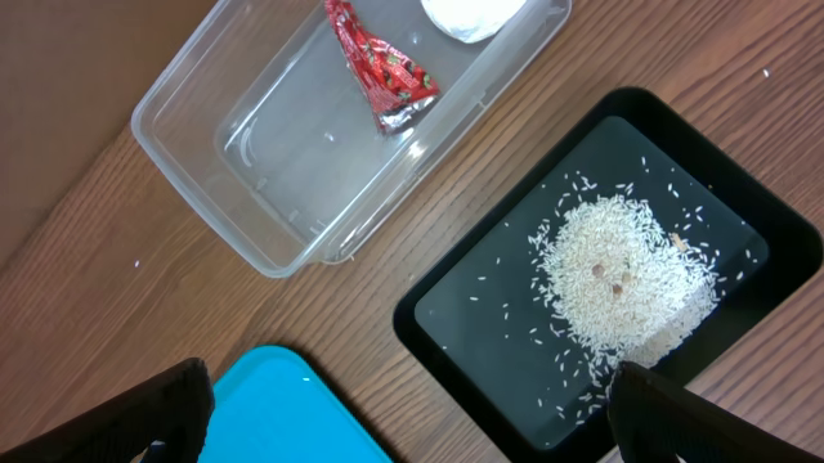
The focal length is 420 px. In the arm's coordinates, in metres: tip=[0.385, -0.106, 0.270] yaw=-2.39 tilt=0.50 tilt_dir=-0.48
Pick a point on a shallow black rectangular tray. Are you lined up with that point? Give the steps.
Shallow black rectangular tray: at (451, 335)
Going straight down, the gripper lands at: (466, 281)
Error right in the picture ≈ -0.014 m
Error up in the picture ≈ -0.047 m
Picture right, in the arm's axes = (cos(yaw), sin(yaw)) = (cos(-2.39), sin(-2.39)) = (-0.731, -0.683)
Picture up, in the arm's axes = (-sin(yaw), cos(yaw)) = (0.683, -0.731)
Move = error right × picture right + error up × picture up = -0.014 × (-0.731, -0.683) + (-0.047) × (0.683, -0.731) = (-0.022, 0.044) m
Goal = tip + move = (0.385, -0.106) + (-0.022, 0.044) = (0.363, -0.062) m
Length of the move = √((-0.022)² + 0.044²) = 0.049 m
Lined up (within 0.02 m)? 0.049 ≥ 0.02, so no
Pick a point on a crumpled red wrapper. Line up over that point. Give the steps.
Crumpled red wrapper: at (380, 77)
Going straight down, the gripper lands at: (466, 281)
Error right in the picture ≈ -0.074 m
Error up in the picture ≈ 0.179 m
Picture right, in the arm's axes = (cos(yaw), sin(yaw)) = (cos(-2.39), sin(-2.39)) = (-0.731, -0.683)
Picture up, in the arm's axes = (-sin(yaw), cos(yaw)) = (0.683, -0.731)
Move = error right × picture right + error up × picture up = -0.074 × (-0.731, -0.683) + 0.179 × (0.683, -0.731) = (0.176, -0.080) m
Goal = tip + move = (0.385, -0.106) + (0.176, -0.080) = (0.561, -0.186) m
Length of the move = √(0.176² + (-0.080)²) = 0.193 m
Lined up to begin with (within 0.02 m)? 0.193 ≥ 0.02, so no
